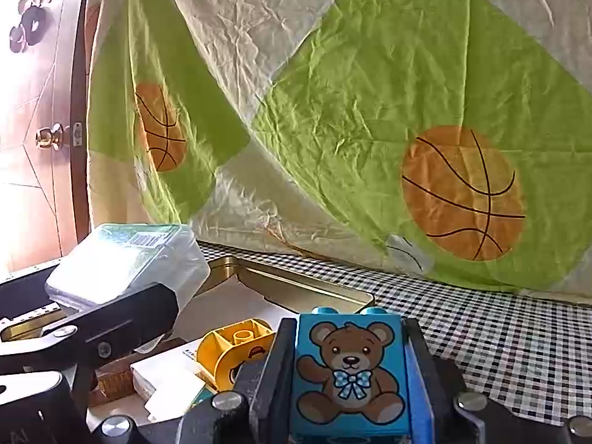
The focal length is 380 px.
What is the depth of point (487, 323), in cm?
38.2
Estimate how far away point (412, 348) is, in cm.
9.8
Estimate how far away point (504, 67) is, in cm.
37.6
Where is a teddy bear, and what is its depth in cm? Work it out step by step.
Position in the image: (353, 383)
Opposite edges: (298, 372), (390, 372)
Apparent span = 390 - 298 = 92 px
True span ≈ 2.5 cm
Distance = focal length · true span / apparent span = 380 · 2.5 / 92 = 10.3 cm
